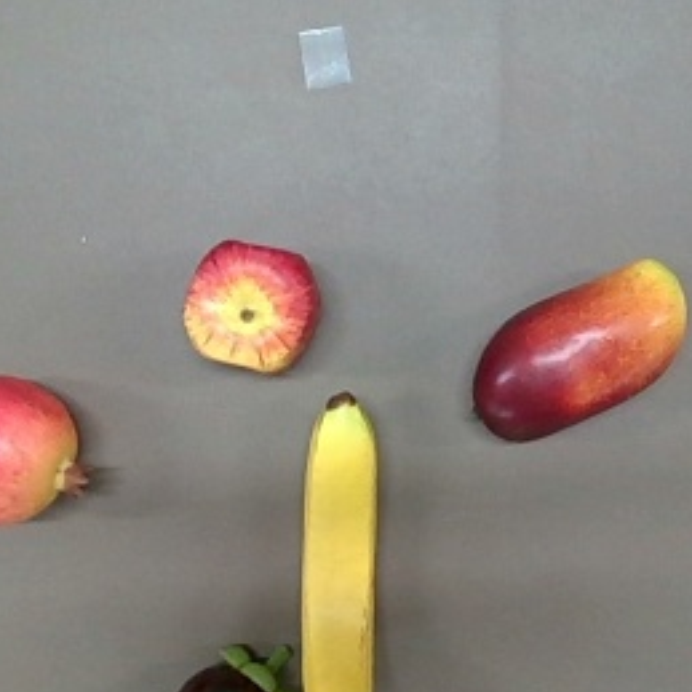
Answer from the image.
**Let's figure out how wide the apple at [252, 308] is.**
65 millimetres

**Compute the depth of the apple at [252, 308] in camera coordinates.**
506 millimetres

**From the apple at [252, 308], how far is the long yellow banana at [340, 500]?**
112 millimetres

